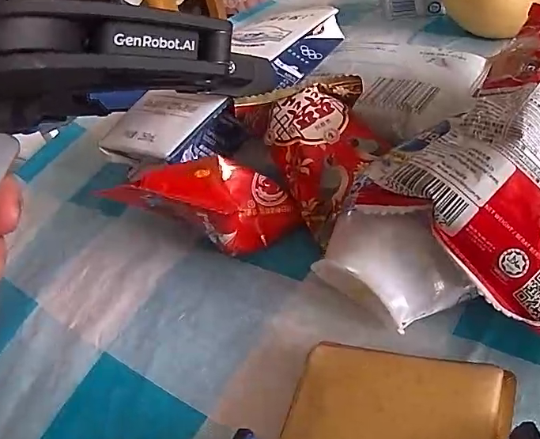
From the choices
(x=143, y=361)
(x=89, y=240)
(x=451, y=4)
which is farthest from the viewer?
(x=451, y=4)

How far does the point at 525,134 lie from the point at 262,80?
12.4 centimetres

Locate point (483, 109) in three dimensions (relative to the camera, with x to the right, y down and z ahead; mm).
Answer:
(60, -34, 130)

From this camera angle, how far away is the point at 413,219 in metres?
0.135

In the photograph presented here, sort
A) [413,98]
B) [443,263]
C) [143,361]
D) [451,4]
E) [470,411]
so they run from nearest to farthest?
1. [470,411]
2. [443,263]
3. [143,361]
4. [413,98]
5. [451,4]

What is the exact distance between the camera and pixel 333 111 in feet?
0.598

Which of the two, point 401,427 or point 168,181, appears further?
point 168,181

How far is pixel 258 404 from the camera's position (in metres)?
0.138

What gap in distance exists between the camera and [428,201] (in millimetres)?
127

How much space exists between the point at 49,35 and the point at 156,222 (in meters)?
0.119

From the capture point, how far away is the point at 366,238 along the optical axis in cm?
14.0

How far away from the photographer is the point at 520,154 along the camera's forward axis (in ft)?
0.370

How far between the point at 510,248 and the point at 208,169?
102mm

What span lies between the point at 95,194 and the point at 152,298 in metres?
0.102

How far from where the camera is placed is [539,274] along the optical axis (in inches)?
4.41

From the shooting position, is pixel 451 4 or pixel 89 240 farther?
pixel 451 4

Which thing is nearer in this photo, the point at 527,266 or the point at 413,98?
the point at 527,266

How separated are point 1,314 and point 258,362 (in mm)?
145

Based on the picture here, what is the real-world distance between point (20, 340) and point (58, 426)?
0.188 feet

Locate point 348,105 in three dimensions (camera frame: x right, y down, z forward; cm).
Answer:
(3.1, -4.8, 19.6)

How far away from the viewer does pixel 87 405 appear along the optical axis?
15.7 centimetres

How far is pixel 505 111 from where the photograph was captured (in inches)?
4.81

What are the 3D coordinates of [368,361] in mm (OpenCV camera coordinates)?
(27, 39, 127)
